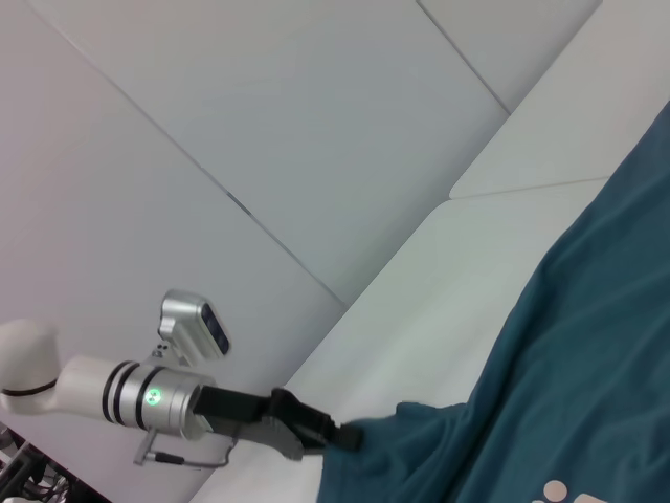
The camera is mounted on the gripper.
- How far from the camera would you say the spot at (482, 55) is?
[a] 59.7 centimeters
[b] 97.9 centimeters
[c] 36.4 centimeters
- [b] 97.9 centimeters
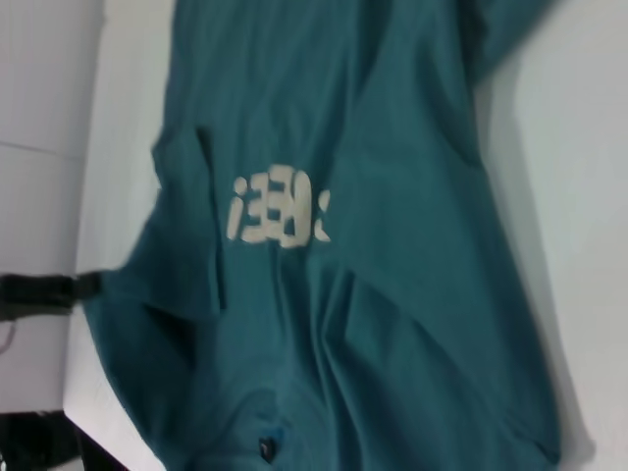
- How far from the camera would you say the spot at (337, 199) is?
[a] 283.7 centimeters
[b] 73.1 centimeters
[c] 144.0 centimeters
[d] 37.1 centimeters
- [d] 37.1 centimeters
